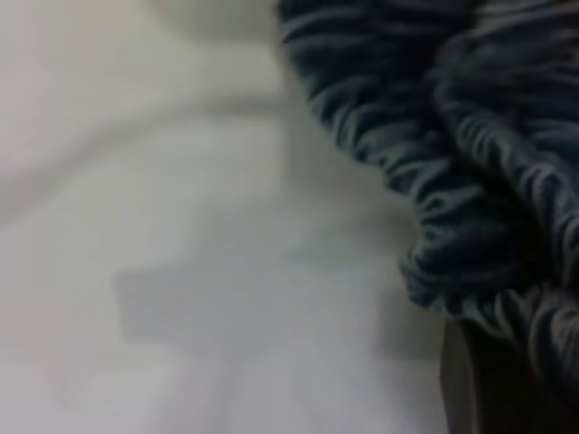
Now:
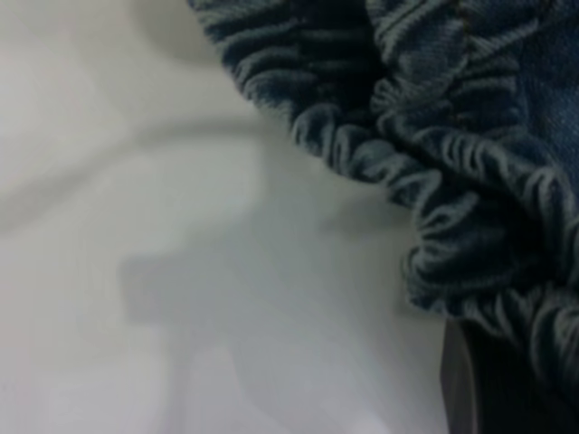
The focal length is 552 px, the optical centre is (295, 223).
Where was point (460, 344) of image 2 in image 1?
on the gripper
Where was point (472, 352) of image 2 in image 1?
on the gripper
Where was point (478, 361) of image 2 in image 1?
on the gripper
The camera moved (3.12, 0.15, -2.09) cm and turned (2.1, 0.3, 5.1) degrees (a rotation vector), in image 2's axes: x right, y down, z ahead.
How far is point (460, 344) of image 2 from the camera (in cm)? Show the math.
Match in image 1: it moves with the camera, so can't triangulate
Estimated depth ~ 11.5 cm
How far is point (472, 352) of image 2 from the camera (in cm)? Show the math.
Match in image 1: it moves with the camera, so can't triangulate
Estimated depth ~ 10.6 cm
